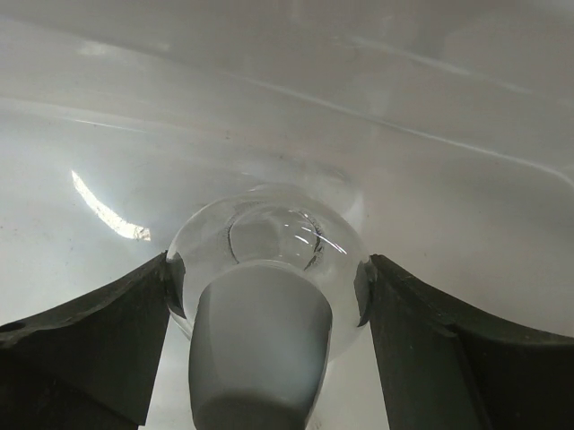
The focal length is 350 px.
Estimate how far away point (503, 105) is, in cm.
22.1
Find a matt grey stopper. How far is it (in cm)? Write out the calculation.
Pixel: (262, 327)
Edges: (190, 346), (328, 346)
Apparent span = 328 - 190 = 138 px
Physical span ~ 4.4 cm
Depth = focal length * physical span / apparent span = 350 * 4.4 / 138 = 11.2 cm
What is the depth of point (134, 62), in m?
0.171
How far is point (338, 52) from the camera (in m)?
0.191
